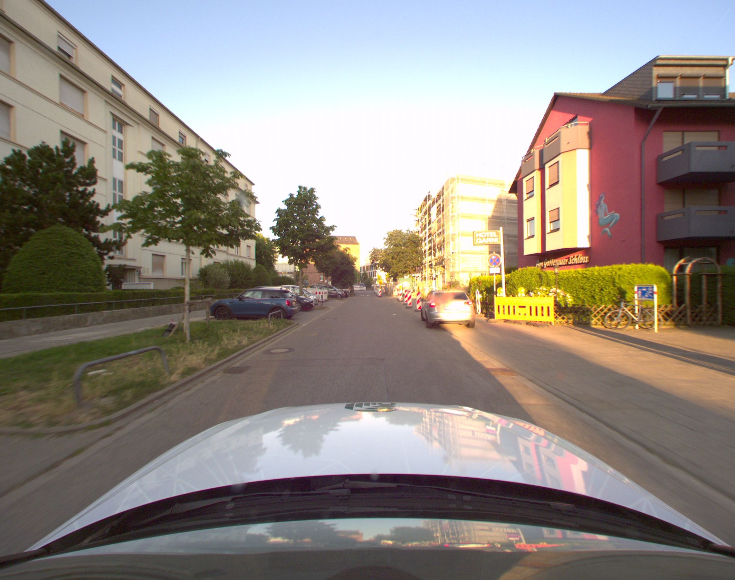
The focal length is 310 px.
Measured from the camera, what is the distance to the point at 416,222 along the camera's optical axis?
57005 mm

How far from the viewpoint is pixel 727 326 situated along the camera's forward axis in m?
10.9

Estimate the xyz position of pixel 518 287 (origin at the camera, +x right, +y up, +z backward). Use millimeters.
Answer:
(7072, 130, -14711)

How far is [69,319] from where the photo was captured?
1015 cm

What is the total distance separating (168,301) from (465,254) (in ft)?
95.5

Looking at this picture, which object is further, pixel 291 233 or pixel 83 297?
pixel 291 233

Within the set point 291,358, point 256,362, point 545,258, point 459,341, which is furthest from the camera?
point 545,258

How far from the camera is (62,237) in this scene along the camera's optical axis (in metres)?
12.0

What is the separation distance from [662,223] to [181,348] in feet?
66.0

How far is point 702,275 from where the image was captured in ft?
37.6

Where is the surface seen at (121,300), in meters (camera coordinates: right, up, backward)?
(-9.85, -0.42, -12.45)

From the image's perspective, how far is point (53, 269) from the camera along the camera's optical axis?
451 inches

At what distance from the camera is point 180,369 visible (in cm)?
561

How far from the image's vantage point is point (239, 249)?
959 cm

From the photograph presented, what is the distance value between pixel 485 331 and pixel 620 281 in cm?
581

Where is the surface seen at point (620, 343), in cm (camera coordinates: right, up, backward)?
(665, -138, -825)

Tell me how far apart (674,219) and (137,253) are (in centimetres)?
3170

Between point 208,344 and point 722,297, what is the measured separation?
54.7 ft

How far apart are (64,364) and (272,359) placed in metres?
3.72

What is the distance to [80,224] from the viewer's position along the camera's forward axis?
12995mm

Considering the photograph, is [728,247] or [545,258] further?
[545,258]

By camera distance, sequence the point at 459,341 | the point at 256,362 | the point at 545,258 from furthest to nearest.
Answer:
1. the point at 545,258
2. the point at 459,341
3. the point at 256,362

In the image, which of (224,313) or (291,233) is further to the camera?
(291,233)
